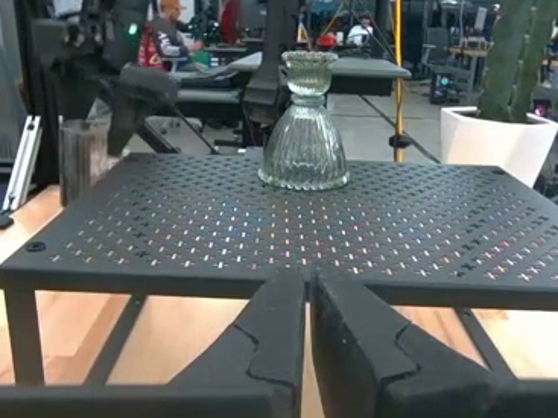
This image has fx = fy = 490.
The distance from the camera to the spot at 113,262 comes out to 24 cm.
From the viewpoint of this photo, the spot at 394,272 is 24 cm away.
Of the spot at 517,169 and the spot at 350,382, nearest the camera position is the spot at 350,382.
From the lens, the spot at 473,70 is about 508 cm away.
The range from the camera to the spot at 519,347 is 42 cm.
From where the picture was taken, the spot at 303,207 is about 32 cm away.
